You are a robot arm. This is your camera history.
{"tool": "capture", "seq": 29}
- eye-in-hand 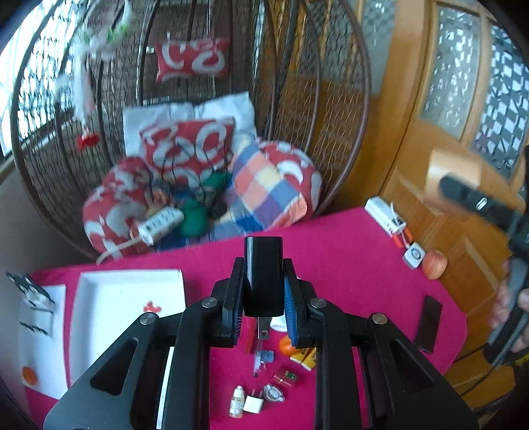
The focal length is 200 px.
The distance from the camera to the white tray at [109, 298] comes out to 31 cm.
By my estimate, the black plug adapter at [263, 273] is 10 cm from the camera.
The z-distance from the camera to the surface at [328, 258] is 47 cm.
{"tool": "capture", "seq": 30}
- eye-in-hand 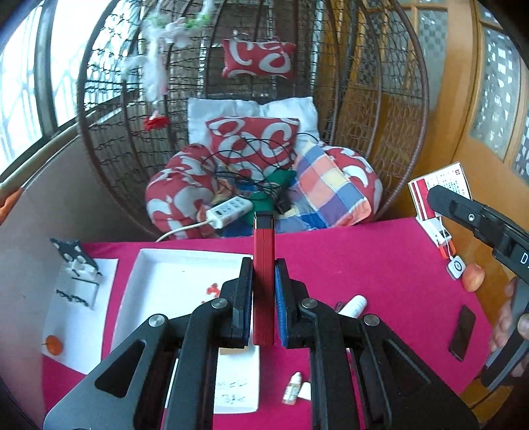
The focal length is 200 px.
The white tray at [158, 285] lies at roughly 36 cm from the camera.
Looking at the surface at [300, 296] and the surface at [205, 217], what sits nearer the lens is the surface at [300, 296].
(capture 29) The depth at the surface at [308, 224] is 54 cm.
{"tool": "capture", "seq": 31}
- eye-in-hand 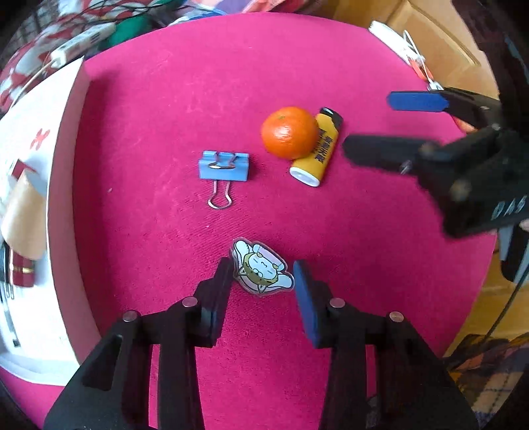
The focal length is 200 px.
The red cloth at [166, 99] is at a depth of 14 cm.
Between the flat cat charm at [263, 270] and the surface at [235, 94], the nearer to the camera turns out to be the flat cat charm at [263, 270].
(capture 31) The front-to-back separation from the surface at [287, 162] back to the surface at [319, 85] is 3 cm.
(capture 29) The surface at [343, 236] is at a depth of 52 cm.
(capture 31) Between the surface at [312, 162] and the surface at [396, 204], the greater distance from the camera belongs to the surface at [396, 204].
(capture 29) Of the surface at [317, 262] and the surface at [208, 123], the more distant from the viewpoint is the surface at [208, 123].
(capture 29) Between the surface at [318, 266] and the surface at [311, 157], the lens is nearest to the surface at [318, 266].
